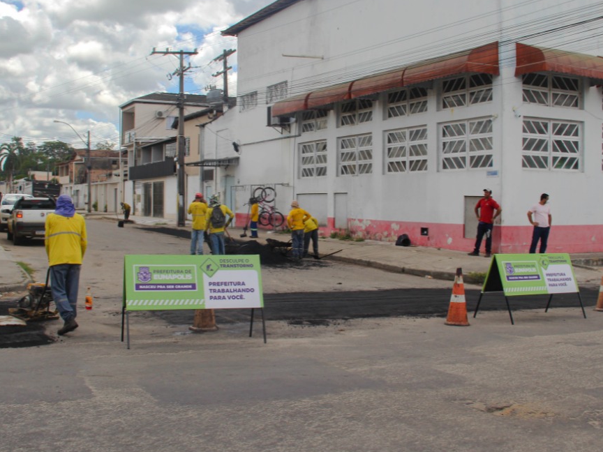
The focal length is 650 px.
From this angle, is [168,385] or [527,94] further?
[527,94]

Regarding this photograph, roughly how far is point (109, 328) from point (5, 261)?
776 centimetres

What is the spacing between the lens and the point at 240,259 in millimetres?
8464

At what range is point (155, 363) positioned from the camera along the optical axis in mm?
6978

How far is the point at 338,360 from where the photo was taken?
7.24m

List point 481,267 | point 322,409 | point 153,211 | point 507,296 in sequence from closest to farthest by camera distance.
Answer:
1. point 322,409
2. point 507,296
3. point 481,267
4. point 153,211

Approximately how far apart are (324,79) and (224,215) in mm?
12512

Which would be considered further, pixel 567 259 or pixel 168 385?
pixel 567 259

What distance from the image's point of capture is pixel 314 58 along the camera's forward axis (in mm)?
26930

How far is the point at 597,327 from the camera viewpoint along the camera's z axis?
31.7 feet

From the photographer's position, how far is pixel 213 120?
36.0 meters

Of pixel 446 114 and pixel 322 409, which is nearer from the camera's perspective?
pixel 322 409

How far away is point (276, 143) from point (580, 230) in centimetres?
1421

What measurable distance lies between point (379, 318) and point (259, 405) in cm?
508

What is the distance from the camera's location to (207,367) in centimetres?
678

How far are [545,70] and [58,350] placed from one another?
48.4ft

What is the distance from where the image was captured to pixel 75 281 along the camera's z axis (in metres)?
8.50

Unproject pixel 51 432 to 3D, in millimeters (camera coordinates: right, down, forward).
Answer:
(-1812, 1492, 4682)

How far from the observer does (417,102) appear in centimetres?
2144

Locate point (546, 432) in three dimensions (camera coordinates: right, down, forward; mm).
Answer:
(1851, 1567, 4989)

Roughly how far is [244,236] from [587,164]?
12680 millimetres

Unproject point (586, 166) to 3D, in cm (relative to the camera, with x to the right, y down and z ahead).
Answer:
(847, -178, 1954)

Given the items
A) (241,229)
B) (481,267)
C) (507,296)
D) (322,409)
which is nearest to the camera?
(322,409)
